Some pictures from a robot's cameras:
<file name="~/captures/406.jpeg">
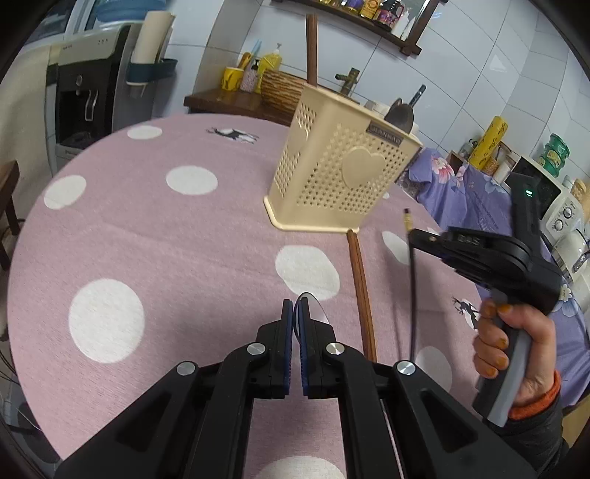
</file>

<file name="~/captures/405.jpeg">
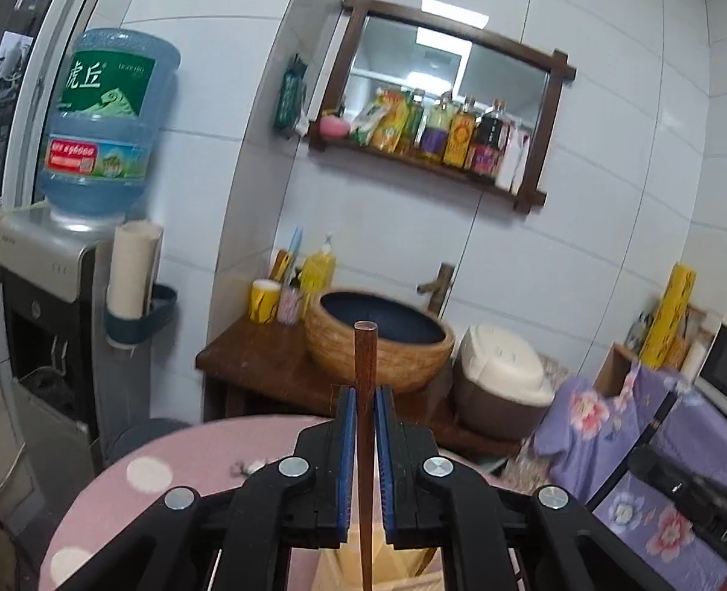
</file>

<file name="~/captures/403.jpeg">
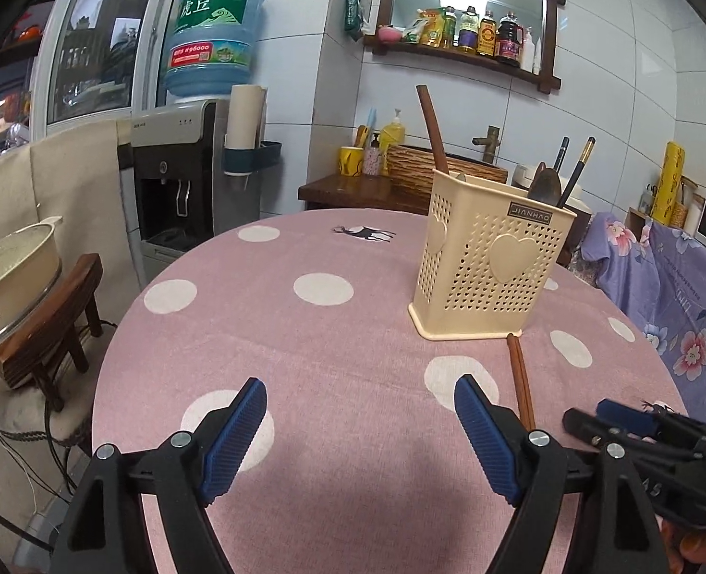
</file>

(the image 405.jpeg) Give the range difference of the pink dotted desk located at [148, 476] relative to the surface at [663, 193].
-22.6 inches
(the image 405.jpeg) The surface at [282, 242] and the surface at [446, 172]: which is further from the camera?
The surface at [282, 242]
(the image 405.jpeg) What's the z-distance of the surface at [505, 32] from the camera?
36.2 inches
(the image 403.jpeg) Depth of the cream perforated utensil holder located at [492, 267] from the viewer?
9.5 inches
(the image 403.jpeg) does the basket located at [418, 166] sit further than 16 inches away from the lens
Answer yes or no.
Yes
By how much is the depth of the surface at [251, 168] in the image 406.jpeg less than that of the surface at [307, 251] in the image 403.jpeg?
3.6 inches
